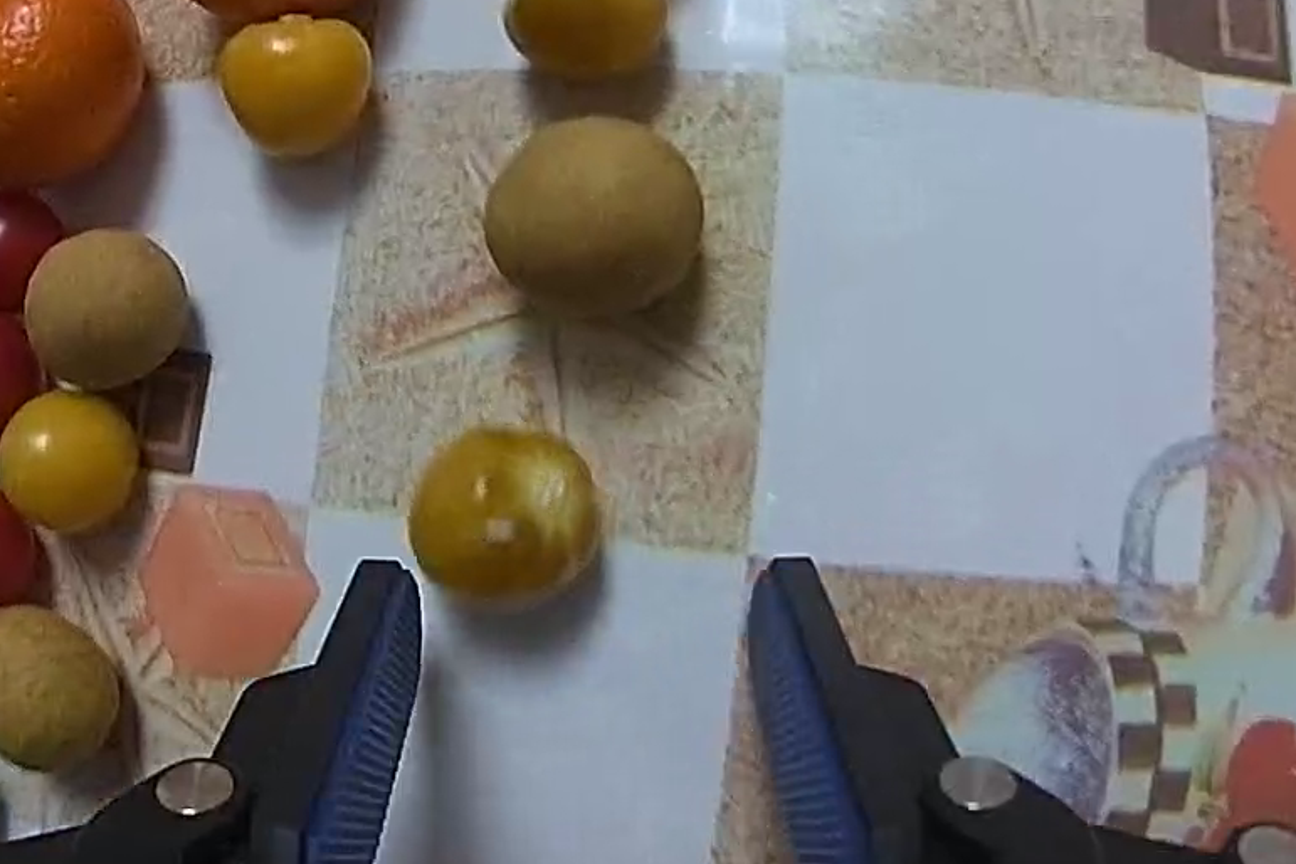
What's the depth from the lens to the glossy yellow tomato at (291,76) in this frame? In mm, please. 136 millimeters.
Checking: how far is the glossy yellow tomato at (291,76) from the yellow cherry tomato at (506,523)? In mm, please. 68 millimeters.
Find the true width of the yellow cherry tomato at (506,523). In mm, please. 23 millimeters.
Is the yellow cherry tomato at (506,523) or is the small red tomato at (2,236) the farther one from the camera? The small red tomato.
